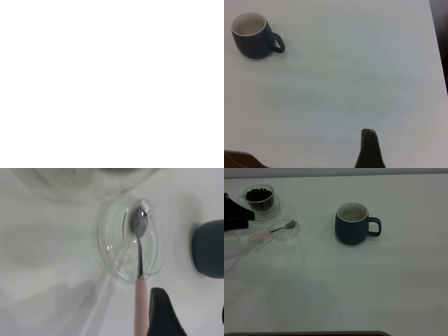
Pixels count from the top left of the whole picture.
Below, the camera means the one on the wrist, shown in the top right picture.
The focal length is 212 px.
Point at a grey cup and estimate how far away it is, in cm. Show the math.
Location: (253, 34)
Edge pixels: (236, 46), (271, 28)
Size in pixels = √((271 - 236)² + (46 - 28)²) = 39 px
Actual size ≈ 9.4 cm
Depth = focal length × actual size / size in pixels = 212 × 9.4 / 39 = 51.1 cm
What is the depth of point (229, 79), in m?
0.527
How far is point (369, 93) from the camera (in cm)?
51.9
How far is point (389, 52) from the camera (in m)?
0.579
